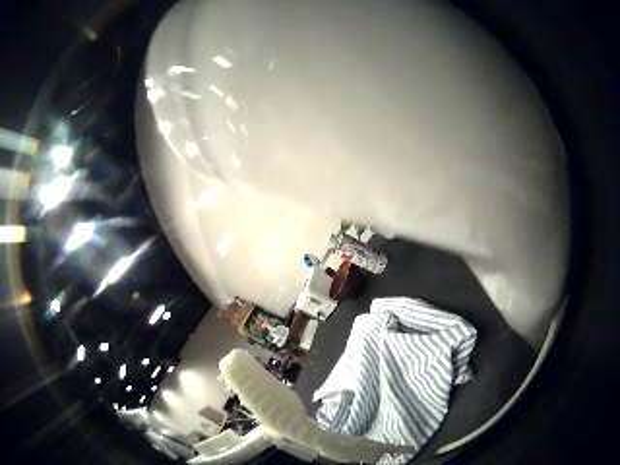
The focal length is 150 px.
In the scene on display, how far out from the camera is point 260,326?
4.458ft

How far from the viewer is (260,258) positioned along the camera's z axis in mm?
1256

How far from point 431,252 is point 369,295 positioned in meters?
0.262

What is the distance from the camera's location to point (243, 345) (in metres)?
4.516

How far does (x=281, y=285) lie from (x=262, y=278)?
0.235 m

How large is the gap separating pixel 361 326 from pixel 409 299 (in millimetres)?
168

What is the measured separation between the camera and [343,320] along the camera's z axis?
0.522m

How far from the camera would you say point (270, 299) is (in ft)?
6.017

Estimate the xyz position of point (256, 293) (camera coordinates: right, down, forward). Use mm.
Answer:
(-717, 881, 1886)

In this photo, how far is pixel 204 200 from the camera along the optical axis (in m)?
1.067

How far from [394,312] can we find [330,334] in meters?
0.425

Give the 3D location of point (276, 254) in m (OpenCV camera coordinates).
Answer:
(-0.252, 0.192, 1.130)

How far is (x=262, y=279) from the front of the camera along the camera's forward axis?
151.8 cm

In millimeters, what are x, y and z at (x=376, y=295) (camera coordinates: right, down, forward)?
(213, 202, 407)

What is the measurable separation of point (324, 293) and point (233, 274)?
60.82 inches

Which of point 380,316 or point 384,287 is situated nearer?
point 380,316

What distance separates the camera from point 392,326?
0.205m

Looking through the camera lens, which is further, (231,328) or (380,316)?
(231,328)

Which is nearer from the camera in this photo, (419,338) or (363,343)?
(419,338)

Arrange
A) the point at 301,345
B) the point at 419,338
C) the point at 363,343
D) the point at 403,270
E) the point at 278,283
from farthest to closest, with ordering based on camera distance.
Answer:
the point at 278,283 → the point at 301,345 → the point at 403,270 → the point at 363,343 → the point at 419,338

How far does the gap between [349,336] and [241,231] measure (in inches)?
41.18

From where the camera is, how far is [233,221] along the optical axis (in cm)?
108.8

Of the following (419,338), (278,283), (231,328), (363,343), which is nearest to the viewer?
(419,338)
